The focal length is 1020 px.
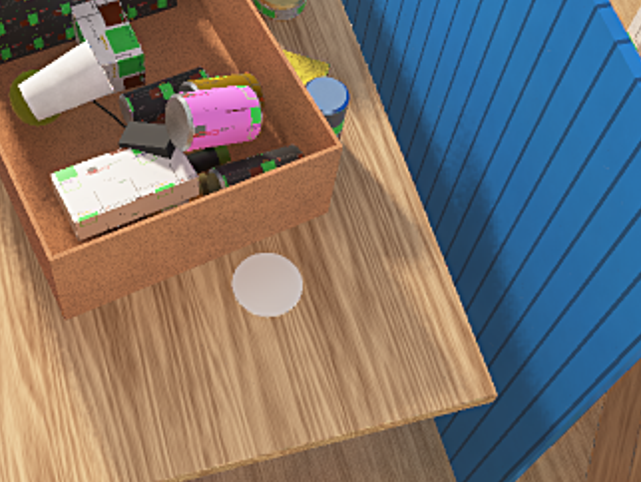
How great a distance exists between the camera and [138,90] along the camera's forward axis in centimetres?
147.8

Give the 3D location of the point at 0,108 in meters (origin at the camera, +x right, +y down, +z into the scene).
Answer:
(-0.472, -0.195, 1.497)

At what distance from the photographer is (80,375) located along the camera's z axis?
1316 millimetres

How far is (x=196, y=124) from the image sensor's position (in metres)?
1.29

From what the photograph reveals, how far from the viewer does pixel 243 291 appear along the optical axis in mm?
1395

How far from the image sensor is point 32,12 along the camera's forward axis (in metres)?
1.48

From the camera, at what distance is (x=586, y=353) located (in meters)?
1.48

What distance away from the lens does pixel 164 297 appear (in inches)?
54.42

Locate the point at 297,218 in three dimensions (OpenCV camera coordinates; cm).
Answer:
(-3.3, -3.2, 144.1)

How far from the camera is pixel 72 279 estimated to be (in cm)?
126.7

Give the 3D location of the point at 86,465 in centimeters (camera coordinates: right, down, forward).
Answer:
(-29.1, 27.9, 126.1)

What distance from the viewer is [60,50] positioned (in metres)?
1.56
